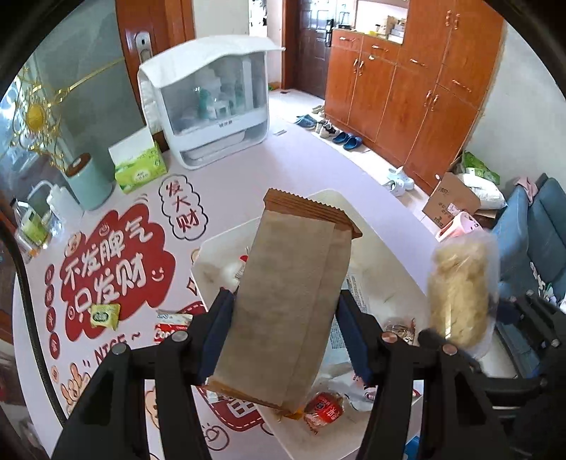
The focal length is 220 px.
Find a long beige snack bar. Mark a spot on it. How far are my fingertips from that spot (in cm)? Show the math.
Where the fingertips would meet: at (281, 296), depth ~ 13.1 cm
Long beige snack bar: at (270, 360), depth ~ 10.2 cm
Ahead = object depth - fingertip depth = 10.2 - 13.1 = -2.9 cm
Right of the fingertips ~ -0.6 cm
Down from the fingertips ~ 2.9 cm
Total distance = sqrt(ahead**2 + right**2 + down**2) = sqrt((-2.9)**2 + (-0.6)**2 + 2.9**2) = 4.1 cm
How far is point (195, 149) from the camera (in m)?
0.437
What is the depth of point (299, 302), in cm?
10.8
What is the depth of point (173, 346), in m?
0.067
